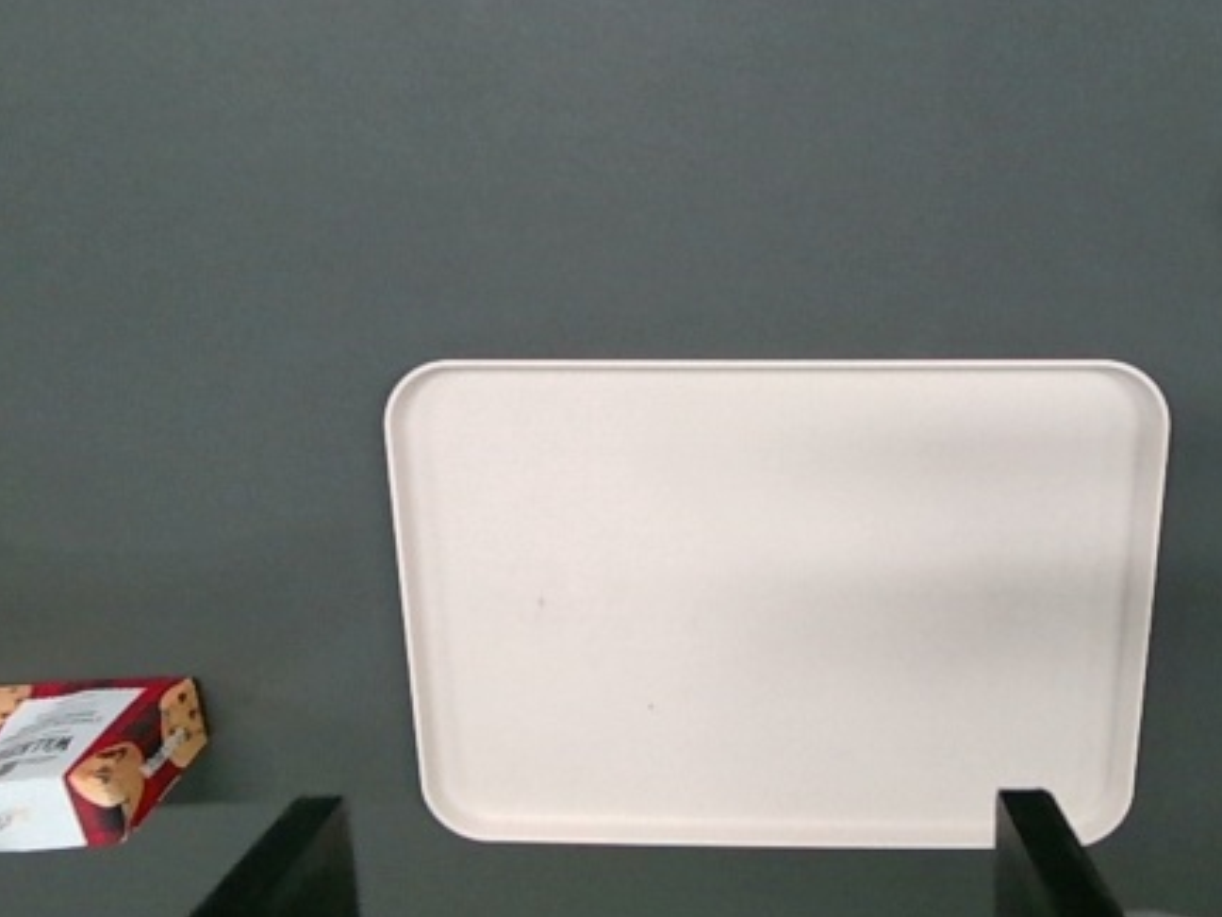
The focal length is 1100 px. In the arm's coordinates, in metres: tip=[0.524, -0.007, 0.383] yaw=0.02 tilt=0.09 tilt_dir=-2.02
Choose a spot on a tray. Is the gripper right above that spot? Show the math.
Tray: at (779, 598)
Spot straight below the gripper: (746, 365)
Error right in the image ≈ 0.015 m
Error up in the image ≈ -0.121 m
Image right, in the arm's axes = (cos(yaw), sin(yaw)) = (cos(0.02), sin(0.02)) = (1.000, 0.020)
Image up, in the arm's axes = (-sin(yaw), cos(yaw)) = (-0.020, 1.000)
Move = error right × image right + error up × image up = 0.015 × (1.000, 0.020) + (-0.121) × (-0.020, 1.000) = (0.017, -0.121) m
Target = tip + move = (0.524, -0.007) + (0.017, -0.121) = (0.541, -0.128) m
Distance to move = √(0.017² + (-0.121)²) = 0.122 m
Lined up (within 0.02 m)? 0.122 ≥ 0.02, so no
